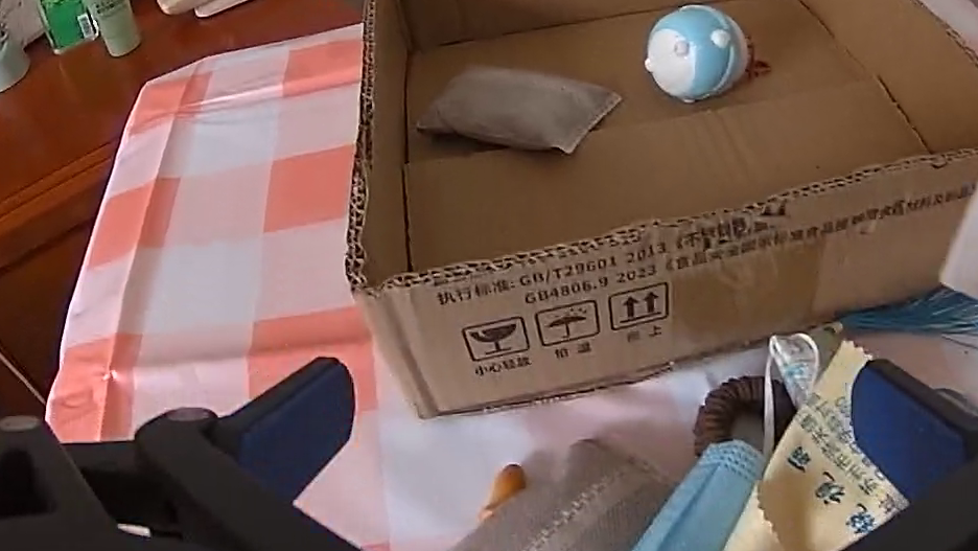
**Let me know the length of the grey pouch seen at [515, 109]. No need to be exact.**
8 centimetres.

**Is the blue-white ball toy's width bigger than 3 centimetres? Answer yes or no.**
Yes.

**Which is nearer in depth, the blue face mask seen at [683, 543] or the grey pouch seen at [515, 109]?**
The blue face mask.

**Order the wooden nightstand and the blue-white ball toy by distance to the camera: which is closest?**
The blue-white ball toy.

